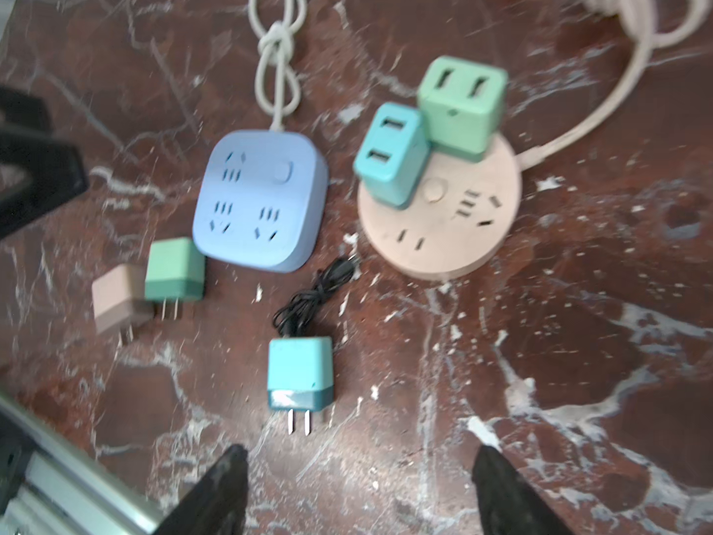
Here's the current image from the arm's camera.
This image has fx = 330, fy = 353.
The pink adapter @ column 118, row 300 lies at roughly 0.281m from the camera.
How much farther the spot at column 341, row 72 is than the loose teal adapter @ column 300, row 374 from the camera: 0.063m.
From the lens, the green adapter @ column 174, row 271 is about 0.269m away.
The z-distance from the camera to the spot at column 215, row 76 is 0.328m.
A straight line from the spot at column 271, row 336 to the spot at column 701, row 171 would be 0.299m long.
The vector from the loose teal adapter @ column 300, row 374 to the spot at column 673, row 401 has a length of 0.217m.
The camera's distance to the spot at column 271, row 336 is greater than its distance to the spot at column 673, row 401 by 0.080m.
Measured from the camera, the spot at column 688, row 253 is 0.193m away.
